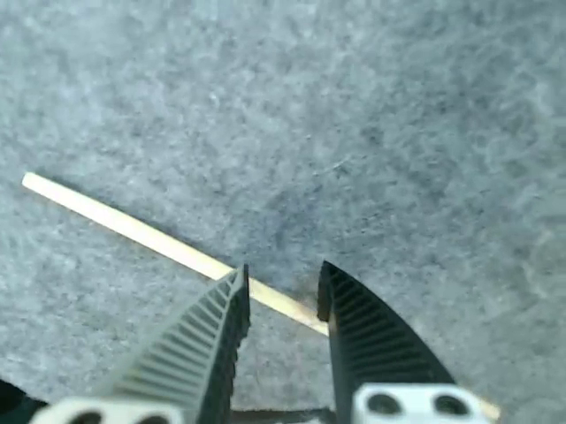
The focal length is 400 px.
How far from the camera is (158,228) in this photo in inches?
4.76

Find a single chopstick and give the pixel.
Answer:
(133,231)

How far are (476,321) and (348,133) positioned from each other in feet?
0.291

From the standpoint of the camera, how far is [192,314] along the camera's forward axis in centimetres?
10.2

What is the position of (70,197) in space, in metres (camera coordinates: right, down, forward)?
(-0.059, -0.004, 0.114)

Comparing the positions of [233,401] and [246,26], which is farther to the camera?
[233,401]

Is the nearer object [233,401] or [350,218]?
[350,218]

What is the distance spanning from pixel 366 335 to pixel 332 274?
3.2 centimetres

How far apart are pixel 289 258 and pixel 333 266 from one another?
0.047 feet

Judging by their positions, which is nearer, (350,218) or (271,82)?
(271,82)

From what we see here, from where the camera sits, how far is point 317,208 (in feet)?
0.391

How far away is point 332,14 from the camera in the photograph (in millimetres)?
94

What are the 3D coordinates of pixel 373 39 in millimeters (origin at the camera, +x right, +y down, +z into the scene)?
(22, -42, 96)

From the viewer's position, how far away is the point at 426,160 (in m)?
0.113

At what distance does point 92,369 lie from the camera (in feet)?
0.497

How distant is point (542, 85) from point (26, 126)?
5.27 inches

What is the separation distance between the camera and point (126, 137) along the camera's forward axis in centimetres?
10.6

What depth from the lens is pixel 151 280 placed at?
0.428ft
